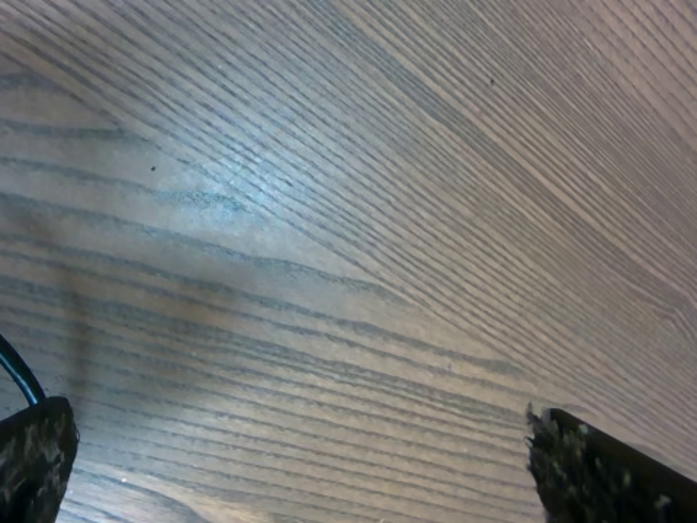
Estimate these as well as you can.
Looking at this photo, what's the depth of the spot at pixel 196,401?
19.5 cm
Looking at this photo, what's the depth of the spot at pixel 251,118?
18.9 cm
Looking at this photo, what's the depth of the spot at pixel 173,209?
18.0 cm
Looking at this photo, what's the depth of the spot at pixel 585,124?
27.4 cm
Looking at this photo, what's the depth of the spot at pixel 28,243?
15.9 cm
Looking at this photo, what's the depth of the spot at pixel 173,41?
17.2 cm
